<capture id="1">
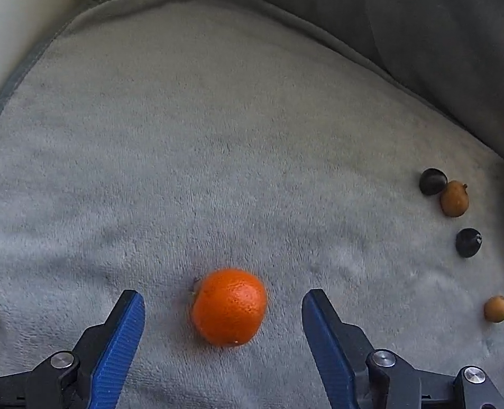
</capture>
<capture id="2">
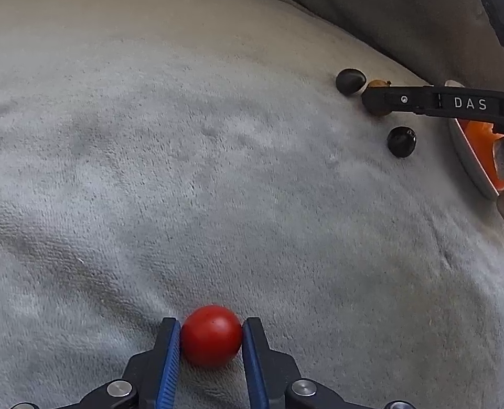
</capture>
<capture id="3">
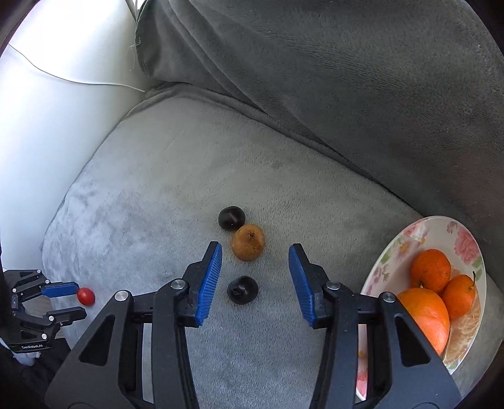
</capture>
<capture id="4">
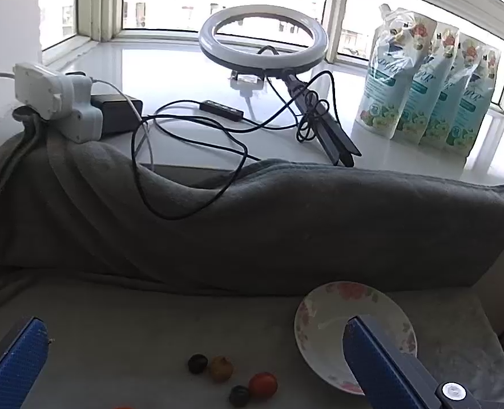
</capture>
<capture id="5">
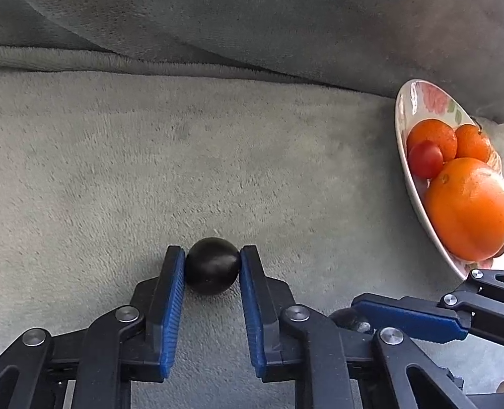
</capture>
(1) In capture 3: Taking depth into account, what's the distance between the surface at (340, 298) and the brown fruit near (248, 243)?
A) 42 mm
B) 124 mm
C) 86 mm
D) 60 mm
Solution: C
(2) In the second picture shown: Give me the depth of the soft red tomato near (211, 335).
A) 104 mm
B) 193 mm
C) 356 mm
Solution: A
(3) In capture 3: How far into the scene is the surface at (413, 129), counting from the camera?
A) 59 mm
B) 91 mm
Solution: B
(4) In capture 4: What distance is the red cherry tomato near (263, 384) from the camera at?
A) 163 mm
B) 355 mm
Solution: B
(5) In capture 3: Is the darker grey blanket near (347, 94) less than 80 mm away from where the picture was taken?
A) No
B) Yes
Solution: A
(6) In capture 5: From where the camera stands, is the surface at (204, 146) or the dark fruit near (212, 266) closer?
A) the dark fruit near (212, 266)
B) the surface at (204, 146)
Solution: A
